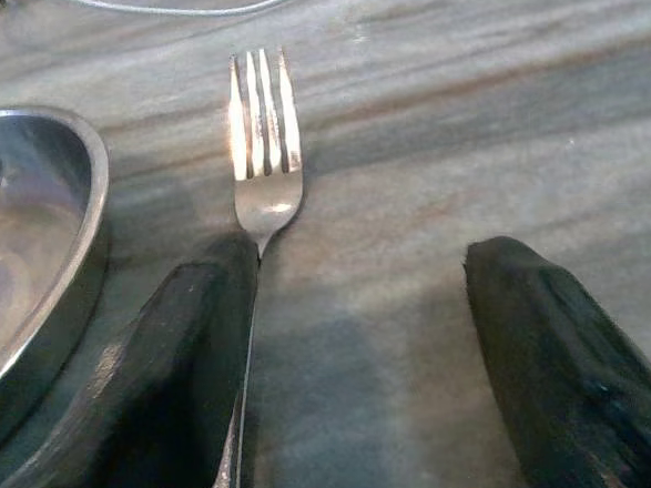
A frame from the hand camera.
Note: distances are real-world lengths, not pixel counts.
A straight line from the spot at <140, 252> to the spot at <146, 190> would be 2.7 cm long.
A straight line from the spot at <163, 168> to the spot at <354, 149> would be 6.5 cm long.
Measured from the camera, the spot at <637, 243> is 9.6 cm away.
